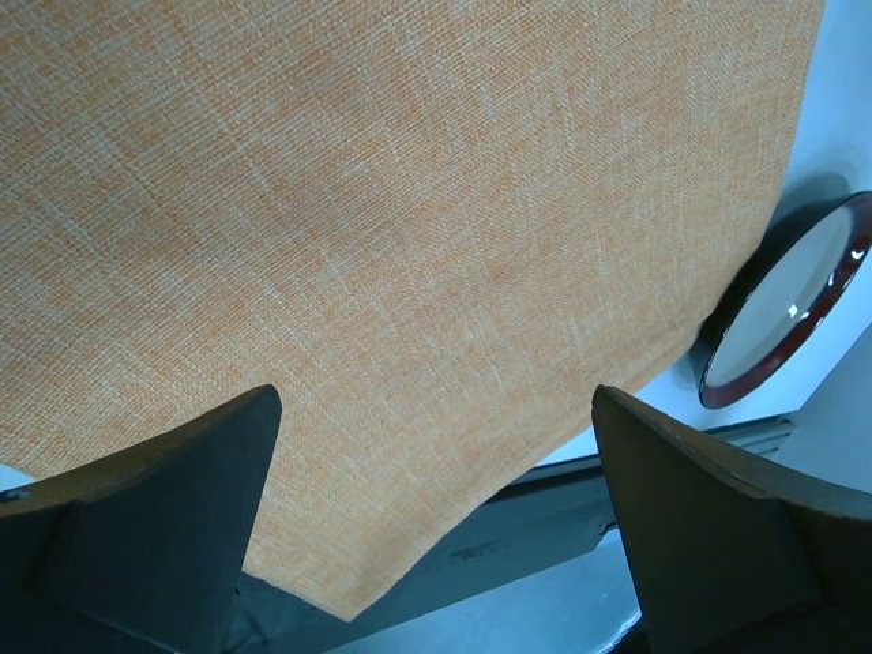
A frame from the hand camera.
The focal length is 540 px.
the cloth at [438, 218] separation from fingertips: 9 cm
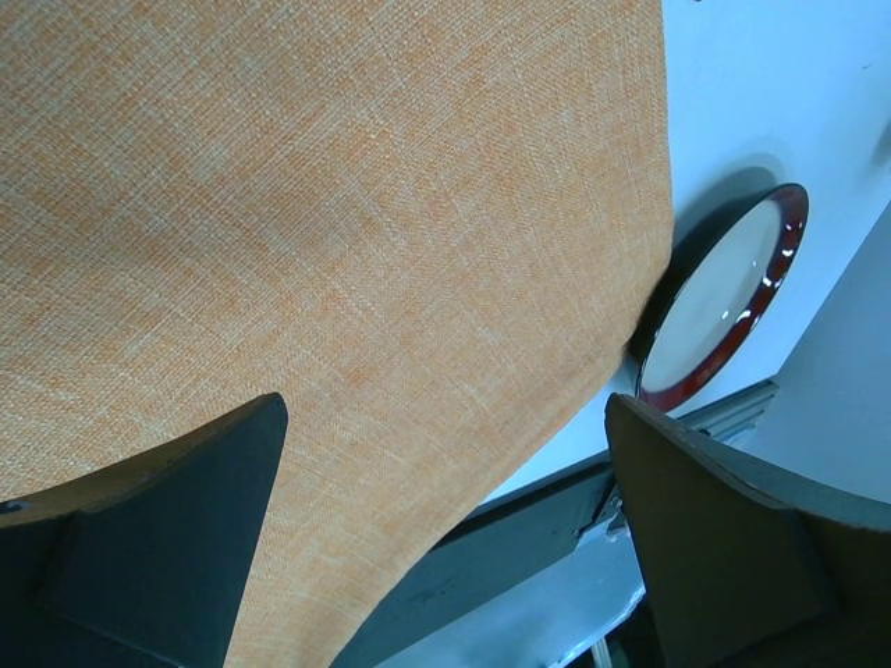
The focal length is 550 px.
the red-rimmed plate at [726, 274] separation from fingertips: 35 cm
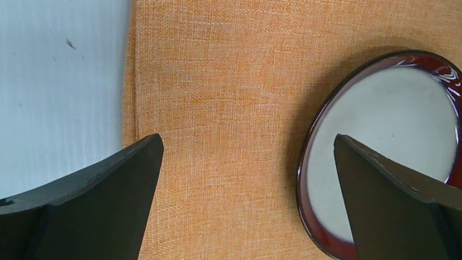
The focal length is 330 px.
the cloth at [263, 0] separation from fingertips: 12 cm
